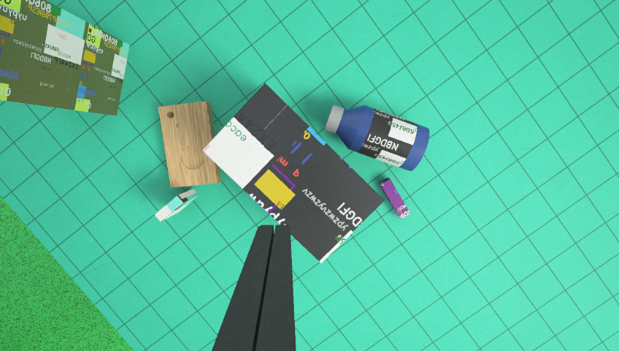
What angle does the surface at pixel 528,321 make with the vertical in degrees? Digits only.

90

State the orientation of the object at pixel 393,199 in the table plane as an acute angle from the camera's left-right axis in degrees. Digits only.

59

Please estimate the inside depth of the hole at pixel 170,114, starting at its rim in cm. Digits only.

0.8

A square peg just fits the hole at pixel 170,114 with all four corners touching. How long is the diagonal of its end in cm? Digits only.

0.8

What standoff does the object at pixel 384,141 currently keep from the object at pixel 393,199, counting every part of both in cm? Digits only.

1.8

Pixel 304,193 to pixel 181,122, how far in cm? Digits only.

18.3

